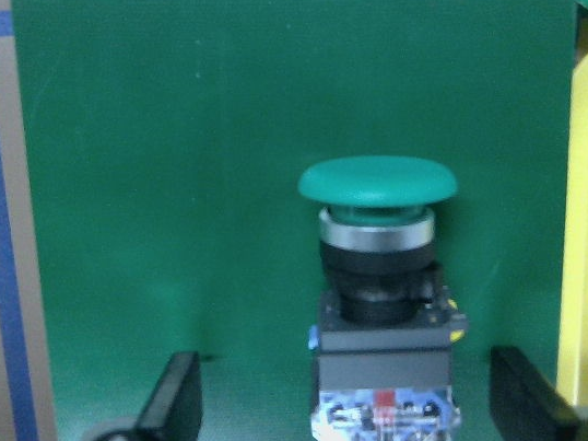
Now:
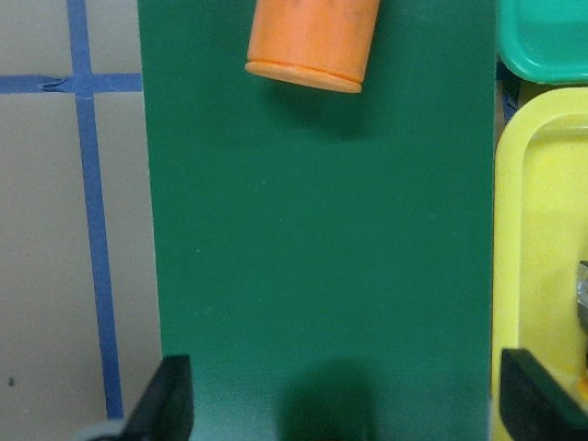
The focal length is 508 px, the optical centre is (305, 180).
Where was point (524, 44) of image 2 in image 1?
out of view
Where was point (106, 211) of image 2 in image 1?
[10, 203]
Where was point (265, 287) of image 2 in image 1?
[211, 318]
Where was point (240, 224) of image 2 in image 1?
[171, 222]
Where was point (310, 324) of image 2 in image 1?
[283, 374]
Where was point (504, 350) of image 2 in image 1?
on the gripper
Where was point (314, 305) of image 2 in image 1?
[288, 346]
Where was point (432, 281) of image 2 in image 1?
[470, 309]
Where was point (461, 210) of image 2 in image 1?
[518, 199]
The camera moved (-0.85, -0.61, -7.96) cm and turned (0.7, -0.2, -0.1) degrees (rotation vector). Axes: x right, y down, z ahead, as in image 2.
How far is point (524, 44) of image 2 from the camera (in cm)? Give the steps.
Match in image 1: out of view, so can't triangulate
Depth ~ 25.7 cm
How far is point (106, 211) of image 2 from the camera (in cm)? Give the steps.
Match in image 1: (10, 203)
Lens distortion: small
Corrected for the turn = (10, 203) rotated by (-0.7, 0.2, 0.1) degrees = (12, 209)
Disparity in x = 12 - 106 = -94 px
Pixels from centre = 12 - 305 = -293 px
Depth = (focal length * move right - pixels from centre * move ahead) / disparity = (508 * (-0.85) - (-293) * (-7.96)) / (-94) = (-431.8 - 2332.28) / (-94) = -2764.08 / (-94) = 29.4 cm
